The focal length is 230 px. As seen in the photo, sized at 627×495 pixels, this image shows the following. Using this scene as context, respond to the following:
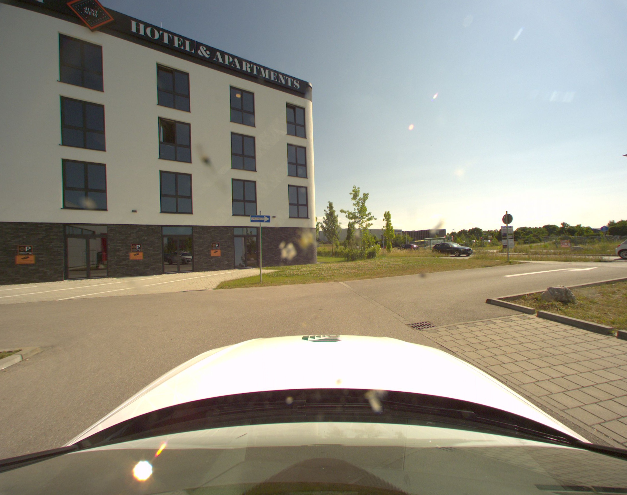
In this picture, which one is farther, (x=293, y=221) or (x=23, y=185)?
(x=293, y=221)

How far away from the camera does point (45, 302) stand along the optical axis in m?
6.95

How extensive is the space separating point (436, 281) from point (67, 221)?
1754 cm

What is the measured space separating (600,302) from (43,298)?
15.4 metres

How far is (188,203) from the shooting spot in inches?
586

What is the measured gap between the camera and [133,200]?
520 inches

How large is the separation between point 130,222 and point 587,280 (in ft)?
65.5

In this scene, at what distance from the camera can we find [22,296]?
804 cm

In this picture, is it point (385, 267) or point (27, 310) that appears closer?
point (27, 310)

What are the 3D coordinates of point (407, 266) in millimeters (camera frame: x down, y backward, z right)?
(1119, -12818, 4891)

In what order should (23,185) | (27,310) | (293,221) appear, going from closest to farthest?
(27,310)
(23,185)
(293,221)

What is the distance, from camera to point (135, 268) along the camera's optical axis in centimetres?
1320

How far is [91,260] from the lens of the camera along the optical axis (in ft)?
41.4

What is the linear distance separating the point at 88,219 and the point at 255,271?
8906mm

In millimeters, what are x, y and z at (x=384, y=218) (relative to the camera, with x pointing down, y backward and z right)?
(-3725, -31881, 9039)

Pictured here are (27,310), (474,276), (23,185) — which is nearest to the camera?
(27,310)

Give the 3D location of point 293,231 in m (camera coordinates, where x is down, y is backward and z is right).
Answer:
(-1.12, -18.03, -1.85)

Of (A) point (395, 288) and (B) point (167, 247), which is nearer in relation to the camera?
(A) point (395, 288)

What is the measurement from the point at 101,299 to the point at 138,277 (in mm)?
6747

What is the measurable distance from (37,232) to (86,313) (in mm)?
10197

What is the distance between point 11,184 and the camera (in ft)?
36.0

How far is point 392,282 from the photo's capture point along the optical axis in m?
8.89

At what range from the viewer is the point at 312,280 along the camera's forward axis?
9806 mm
